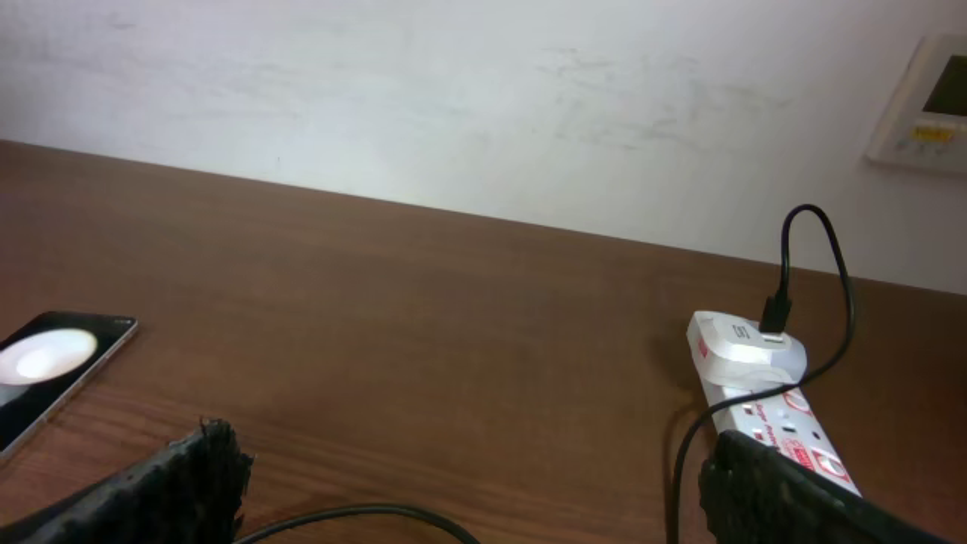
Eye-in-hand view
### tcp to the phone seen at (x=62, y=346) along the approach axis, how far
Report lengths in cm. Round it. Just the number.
21

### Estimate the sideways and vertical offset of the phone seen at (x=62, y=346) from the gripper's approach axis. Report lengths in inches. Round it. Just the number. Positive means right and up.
[-12, -5]

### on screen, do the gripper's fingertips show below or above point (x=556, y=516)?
above

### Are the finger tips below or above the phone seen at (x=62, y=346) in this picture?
below

